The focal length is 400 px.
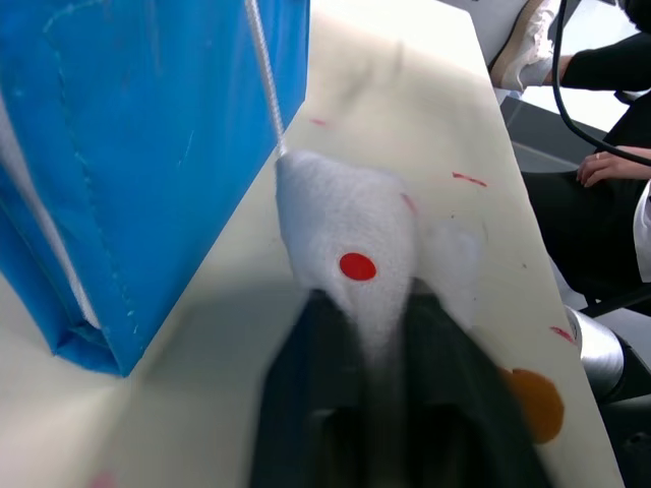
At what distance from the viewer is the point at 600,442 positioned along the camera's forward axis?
0.398 feet

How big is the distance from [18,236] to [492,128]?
0.284 metres

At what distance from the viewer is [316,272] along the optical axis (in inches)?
3.09

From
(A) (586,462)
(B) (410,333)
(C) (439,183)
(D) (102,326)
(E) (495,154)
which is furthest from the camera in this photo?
(E) (495,154)

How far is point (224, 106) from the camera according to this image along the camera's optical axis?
0.372ft

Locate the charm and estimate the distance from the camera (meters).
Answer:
(356,254), 0.079 meters

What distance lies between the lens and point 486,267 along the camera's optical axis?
0.553 feet

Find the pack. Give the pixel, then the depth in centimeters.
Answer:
(131, 153), 7.5 centimeters

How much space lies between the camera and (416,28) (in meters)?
0.428

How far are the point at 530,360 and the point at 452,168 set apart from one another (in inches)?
4.73

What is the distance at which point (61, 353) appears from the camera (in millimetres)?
97

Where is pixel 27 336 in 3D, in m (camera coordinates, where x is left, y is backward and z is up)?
(0.076, -0.100, -0.023)

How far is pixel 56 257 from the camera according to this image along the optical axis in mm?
74

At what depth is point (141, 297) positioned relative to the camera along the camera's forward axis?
9.5 centimetres

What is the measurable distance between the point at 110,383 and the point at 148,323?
0.65 inches

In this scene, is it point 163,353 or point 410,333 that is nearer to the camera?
point 410,333

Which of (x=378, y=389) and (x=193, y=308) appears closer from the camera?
(x=378, y=389)

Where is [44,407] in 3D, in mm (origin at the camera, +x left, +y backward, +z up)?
(65, -91, -38)
